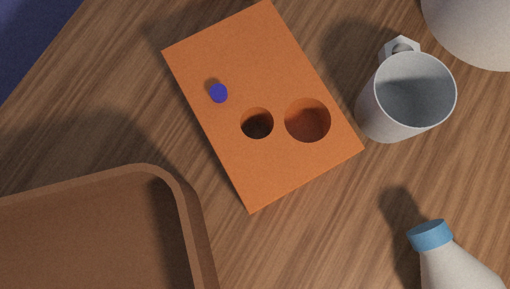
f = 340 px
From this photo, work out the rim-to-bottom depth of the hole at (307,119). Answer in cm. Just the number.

3.1

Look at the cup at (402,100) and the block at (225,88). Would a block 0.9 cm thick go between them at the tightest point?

Yep

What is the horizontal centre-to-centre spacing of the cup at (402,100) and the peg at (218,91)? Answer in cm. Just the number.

14.8

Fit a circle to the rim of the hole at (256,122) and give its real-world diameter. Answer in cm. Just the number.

2.7

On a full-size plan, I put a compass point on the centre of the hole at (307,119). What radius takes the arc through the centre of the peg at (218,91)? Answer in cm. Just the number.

7.3

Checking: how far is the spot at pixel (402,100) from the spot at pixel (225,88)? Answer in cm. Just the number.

16.5

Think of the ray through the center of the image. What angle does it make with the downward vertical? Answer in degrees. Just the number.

12

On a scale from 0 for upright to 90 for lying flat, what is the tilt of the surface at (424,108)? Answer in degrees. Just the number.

3

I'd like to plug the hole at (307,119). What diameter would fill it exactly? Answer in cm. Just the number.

3.7

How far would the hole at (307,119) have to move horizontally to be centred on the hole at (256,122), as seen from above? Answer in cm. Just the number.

4.0

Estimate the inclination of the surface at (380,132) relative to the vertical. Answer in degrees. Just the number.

3

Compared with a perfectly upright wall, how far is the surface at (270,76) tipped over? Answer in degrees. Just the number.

90

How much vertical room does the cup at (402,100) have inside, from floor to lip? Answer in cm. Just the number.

5.6

